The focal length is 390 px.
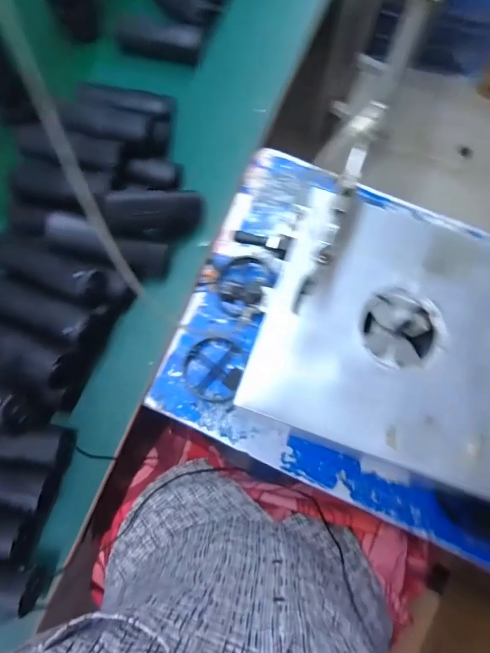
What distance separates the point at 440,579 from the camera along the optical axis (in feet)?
2.893

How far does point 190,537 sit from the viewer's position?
0.522m

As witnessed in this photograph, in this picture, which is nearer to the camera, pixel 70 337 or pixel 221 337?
pixel 70 337

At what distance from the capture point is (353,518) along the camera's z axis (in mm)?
611

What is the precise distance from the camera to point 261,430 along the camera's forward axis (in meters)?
0.576

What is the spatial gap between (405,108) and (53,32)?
1508mm

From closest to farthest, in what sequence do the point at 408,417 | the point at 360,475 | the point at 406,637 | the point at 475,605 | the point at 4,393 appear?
the point at 408,417, the point at 4,393, the point at 360,475, the point at 475,605, the point at 406,637

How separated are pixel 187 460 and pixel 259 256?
38.2cm

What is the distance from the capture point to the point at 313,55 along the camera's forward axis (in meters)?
1.084

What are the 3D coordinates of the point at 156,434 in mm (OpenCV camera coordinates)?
(-166, 202, 714)

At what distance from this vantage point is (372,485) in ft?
1.820

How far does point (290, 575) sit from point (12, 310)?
17.74 inches

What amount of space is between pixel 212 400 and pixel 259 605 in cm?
28.0

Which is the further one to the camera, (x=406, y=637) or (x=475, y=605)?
(x=406, y=637)

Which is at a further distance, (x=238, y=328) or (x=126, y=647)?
(x=238, y=328)

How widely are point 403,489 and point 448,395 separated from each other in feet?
0.624

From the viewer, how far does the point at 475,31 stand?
1482mm

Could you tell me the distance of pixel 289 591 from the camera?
364mm

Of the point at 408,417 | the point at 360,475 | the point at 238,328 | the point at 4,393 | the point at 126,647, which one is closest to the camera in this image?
the point at 126,647

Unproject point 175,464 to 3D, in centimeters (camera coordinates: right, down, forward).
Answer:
(-12.3, 24.4, 67.3)

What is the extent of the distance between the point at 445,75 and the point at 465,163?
1.164ft

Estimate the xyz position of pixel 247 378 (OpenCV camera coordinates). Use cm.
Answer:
(0.3, 6.1, 44.9)

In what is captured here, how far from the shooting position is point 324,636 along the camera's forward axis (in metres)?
0.323
